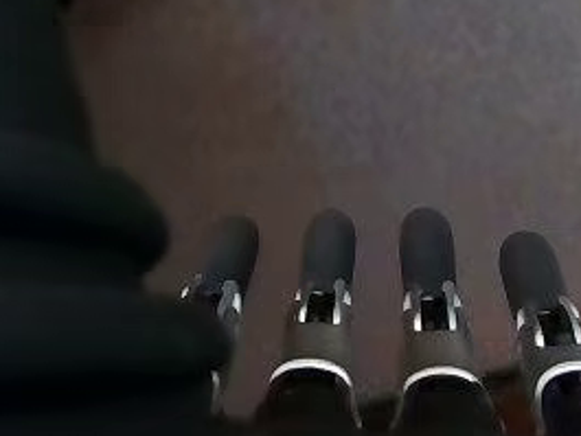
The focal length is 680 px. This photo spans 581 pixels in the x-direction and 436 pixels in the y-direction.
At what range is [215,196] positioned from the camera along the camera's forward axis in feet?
2.208

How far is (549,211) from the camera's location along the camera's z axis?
60.3 cm

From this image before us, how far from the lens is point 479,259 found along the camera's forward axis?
0.661 metres

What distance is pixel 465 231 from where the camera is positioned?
0.641 meters
